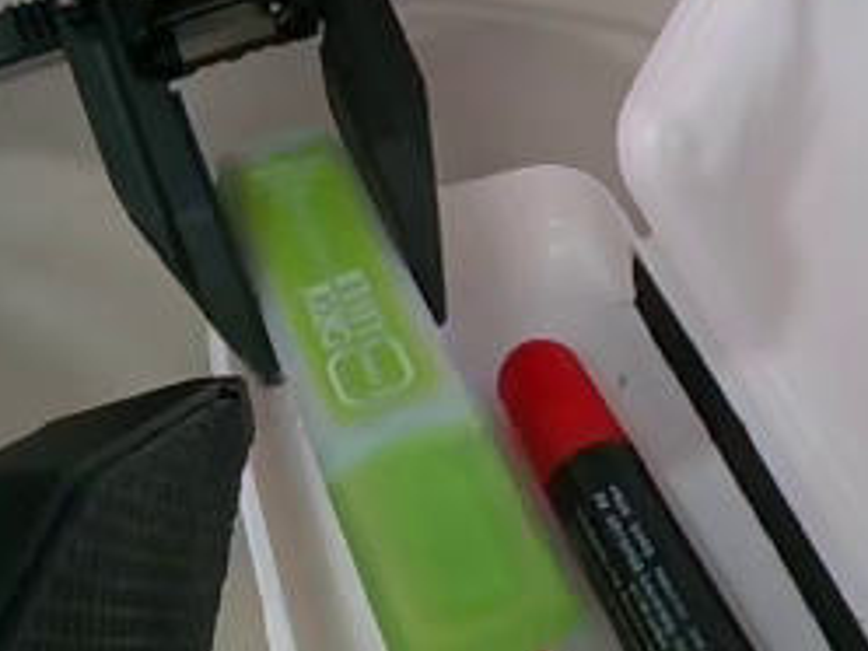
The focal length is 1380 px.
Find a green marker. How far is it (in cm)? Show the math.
Pixel: (460, 568)
Endpoints: (313, 443), (461, 379)
Span in the image = sqrt((461 - 313)^2 + (443 - 379)^2) = 161 px
Real span: about 2.4 cm
Depth = focal length * real span / span in the image = 1380 * 2.4 / 161 = 20.6 cm
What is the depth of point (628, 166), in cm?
28.4
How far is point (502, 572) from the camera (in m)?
0.192
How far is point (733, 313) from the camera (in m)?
0.256
